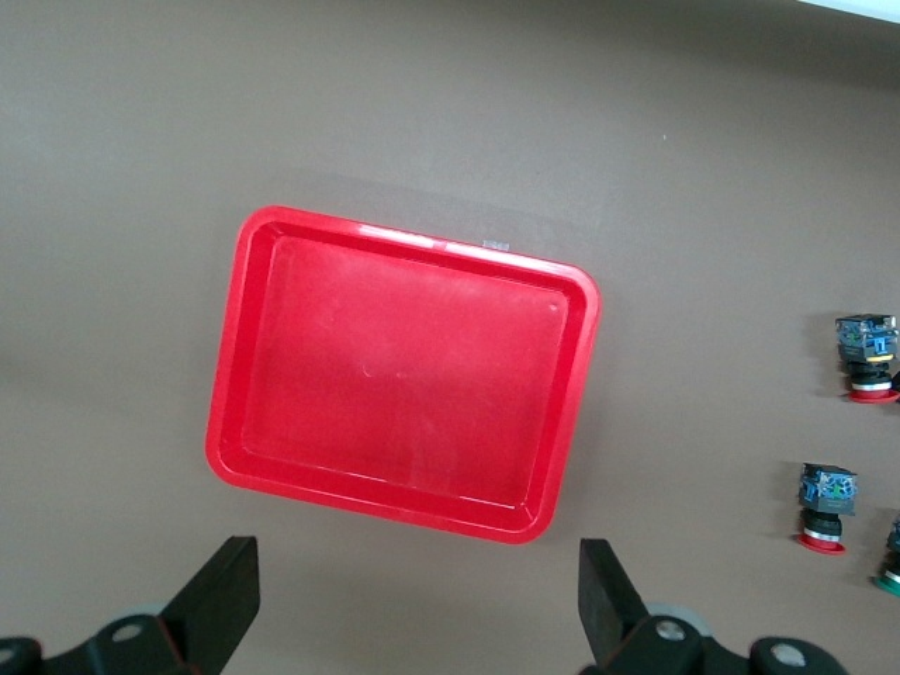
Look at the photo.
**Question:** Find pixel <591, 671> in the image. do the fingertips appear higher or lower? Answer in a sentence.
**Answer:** The fingertips are higher in the image.

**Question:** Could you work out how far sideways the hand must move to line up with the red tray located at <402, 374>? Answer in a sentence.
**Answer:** I need to move sideways to line up with the red tray located at <402, 374>, and the move is 40 millimeters to the left.

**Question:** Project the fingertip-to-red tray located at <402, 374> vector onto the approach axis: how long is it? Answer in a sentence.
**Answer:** Along the tool axis, the red tray located at <402, 374> sits beyond the tool tip by 360 millimeters.

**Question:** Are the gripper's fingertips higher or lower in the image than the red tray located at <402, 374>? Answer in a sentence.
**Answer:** In the image, the gripper's fingertips appear lower than the red tray located at <402, 374>.

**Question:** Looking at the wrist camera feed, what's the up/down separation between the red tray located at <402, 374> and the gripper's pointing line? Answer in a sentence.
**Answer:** The TCP, moving up or down in the tool frame to center on the red tray located at <402, 374>, needs to go 1 millimeter up.

